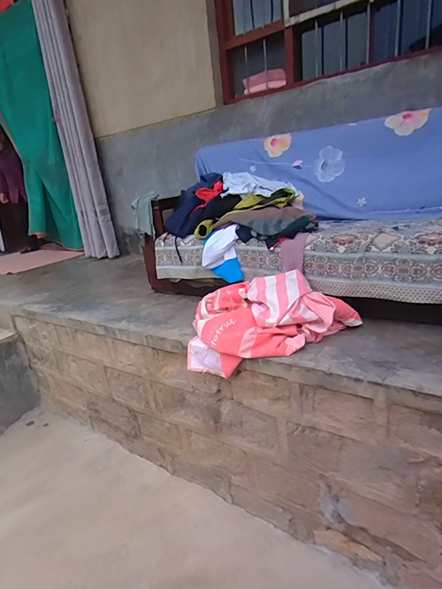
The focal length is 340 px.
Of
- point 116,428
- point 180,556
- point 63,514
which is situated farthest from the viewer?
point 116,428

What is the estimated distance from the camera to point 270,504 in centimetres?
139.5

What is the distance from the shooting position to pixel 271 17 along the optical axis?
6.526 ft

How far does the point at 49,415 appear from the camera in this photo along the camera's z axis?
2.305 meters

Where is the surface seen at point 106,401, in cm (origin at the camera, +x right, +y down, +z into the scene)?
(-63.1, 59.2, 188.3)

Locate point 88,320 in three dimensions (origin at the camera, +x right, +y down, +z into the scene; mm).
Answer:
(-653, 128, 1681)

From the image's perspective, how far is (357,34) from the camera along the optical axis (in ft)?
5.940

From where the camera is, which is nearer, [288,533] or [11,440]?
[288,533]

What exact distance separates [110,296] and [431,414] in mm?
1735

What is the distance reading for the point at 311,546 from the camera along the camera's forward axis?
132.7 centimetres

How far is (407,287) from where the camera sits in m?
1.192

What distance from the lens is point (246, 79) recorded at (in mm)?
2236

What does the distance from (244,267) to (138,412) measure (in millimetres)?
906

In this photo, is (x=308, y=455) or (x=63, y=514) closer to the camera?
(x=308, y=455)

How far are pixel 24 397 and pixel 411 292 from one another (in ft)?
7.662

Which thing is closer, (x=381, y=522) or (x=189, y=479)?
(x=381, y=522)

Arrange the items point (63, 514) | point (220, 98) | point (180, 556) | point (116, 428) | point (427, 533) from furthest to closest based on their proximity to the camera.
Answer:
1. point (220, 98)
2. point (116, 428)
3. point (63, 514)
4. point (180, 556)
5. point (427, 533)

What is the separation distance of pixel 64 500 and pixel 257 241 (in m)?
1.560

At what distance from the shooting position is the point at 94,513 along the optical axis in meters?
1.593

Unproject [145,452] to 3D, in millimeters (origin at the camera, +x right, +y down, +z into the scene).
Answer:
(-402, 840, 1817)

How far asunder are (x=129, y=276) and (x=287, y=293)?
1.455 m

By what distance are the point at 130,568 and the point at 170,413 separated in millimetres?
596

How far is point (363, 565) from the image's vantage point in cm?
122.7
